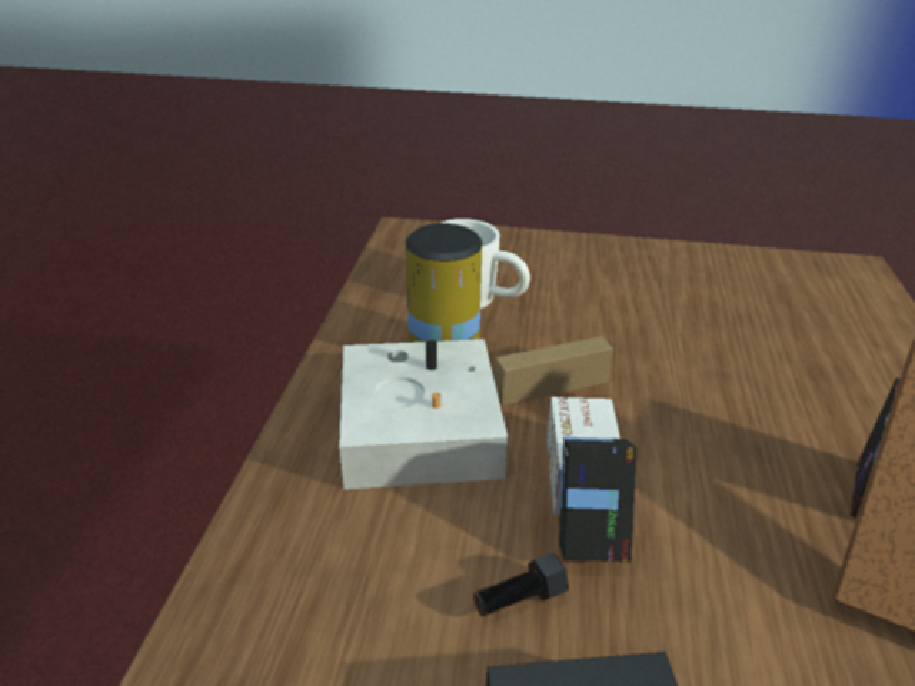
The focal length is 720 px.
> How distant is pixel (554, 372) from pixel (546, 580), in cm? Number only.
21.3
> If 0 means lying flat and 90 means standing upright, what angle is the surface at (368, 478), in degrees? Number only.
90
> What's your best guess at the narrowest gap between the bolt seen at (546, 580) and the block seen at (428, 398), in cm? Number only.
8.6
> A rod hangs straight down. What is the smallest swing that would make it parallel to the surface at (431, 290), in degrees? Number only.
0
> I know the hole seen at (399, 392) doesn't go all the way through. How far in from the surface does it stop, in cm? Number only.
0.4
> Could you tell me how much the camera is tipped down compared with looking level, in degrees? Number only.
35
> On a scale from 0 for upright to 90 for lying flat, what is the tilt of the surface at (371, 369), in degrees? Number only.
90
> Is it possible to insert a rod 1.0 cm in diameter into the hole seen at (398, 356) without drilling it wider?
yes
